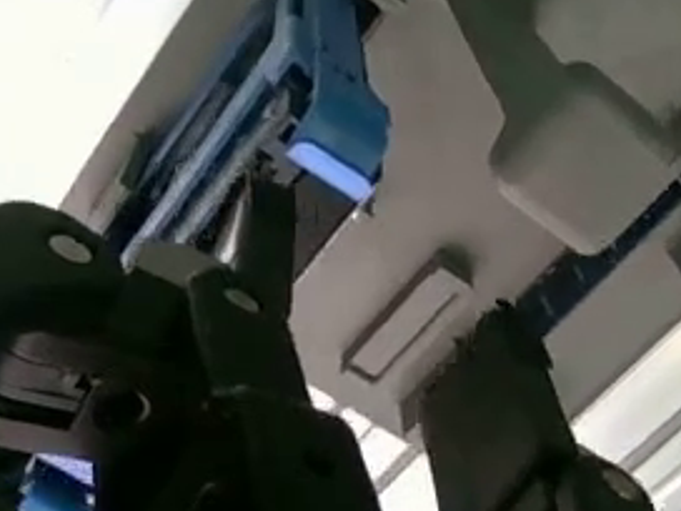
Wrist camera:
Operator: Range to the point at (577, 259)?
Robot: 35.4 centimeters
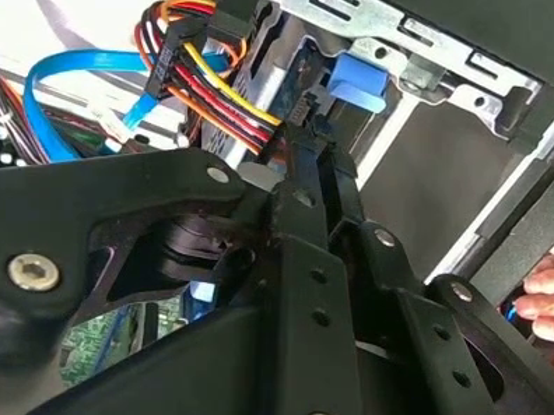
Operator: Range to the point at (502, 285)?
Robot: 18.8 centimeters
